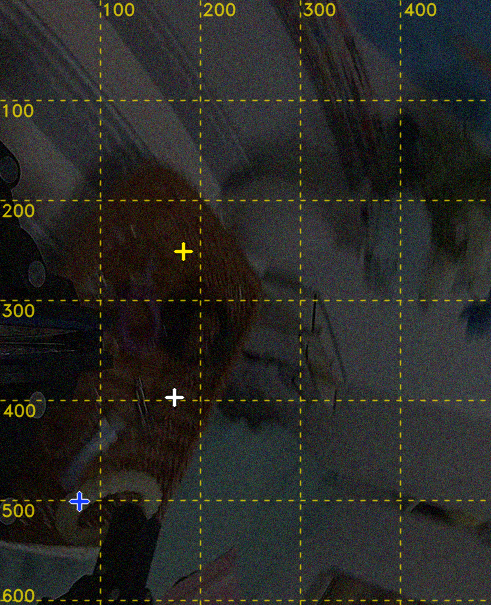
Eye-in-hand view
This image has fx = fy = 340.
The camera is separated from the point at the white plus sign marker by 31 cm.
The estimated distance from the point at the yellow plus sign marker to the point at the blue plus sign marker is 23 cm.
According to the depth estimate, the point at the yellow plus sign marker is 30 cm from the camera.
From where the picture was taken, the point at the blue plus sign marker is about 12 cm away.
